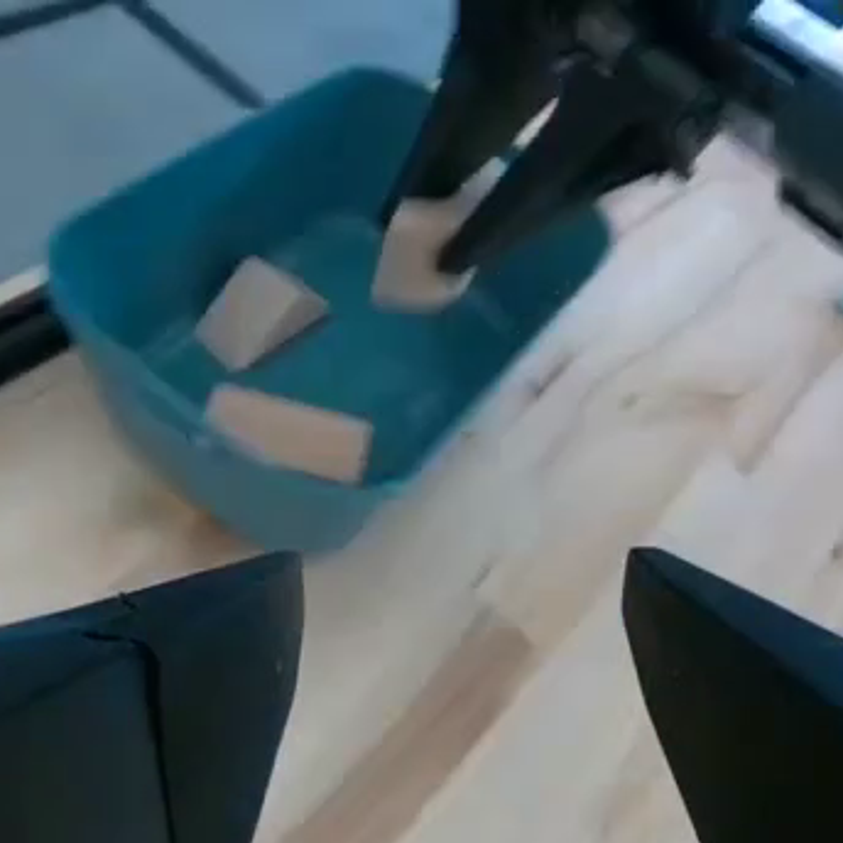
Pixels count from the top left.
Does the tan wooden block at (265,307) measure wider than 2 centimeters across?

Yes

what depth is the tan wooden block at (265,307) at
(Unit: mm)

337 millimeters

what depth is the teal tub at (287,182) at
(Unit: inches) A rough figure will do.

14 inches

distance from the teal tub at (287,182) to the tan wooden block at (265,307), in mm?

64 millimeters

